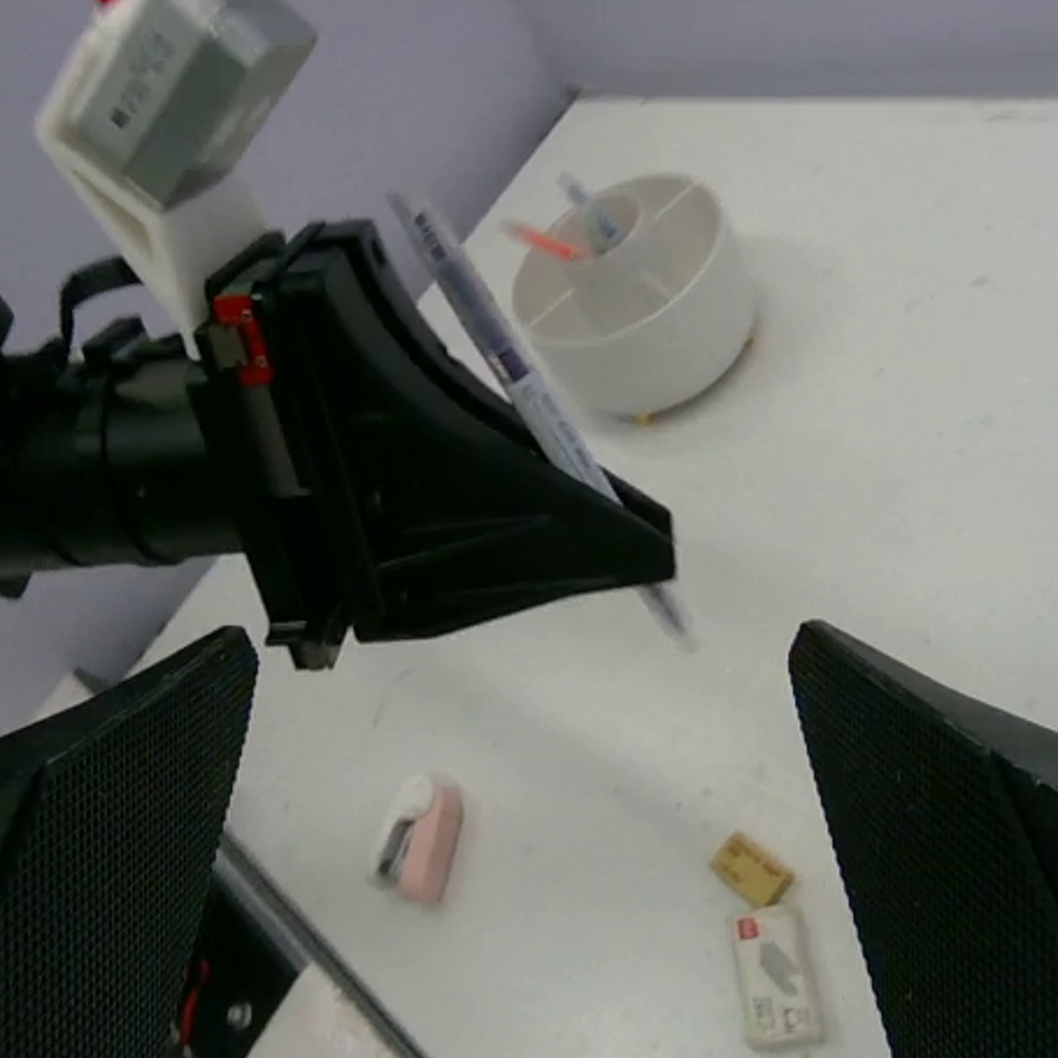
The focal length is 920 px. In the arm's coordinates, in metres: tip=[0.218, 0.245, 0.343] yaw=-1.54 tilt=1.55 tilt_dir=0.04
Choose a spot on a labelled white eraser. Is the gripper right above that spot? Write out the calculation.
Labelled white eraser: pixel (782, 1017)
Spot straight below the gripper: (913, 991)
Offset right in the image ≈ -0.052 m
Offset up in the image ≈ -0.007 m
Image right, in the arm's axes = (cos(yaw), sin(yaw)) = (cos(-1.54), sin(-1.54)) = (0.031, -1.000)
Image up, in the arm's axes = (-sin(yaw), cos(yaw)) = (1.000, 0.031)
Move = offset right * image right + offset up * image up = -0.052 * (0.031, -1.000) + (-0.007) * (1.000, 0.031) = (-0.009, 0.052) m
Target = tip + move = (0.218, 0.245) + (-0.009, 0.052) = (0.209, 0.297) m
Length of the move = sqrt((-0.009)^2 + 0.052^2) = 0.053 m
Lined up (within 0.02 m)? 0.053 >= 0.02, so no
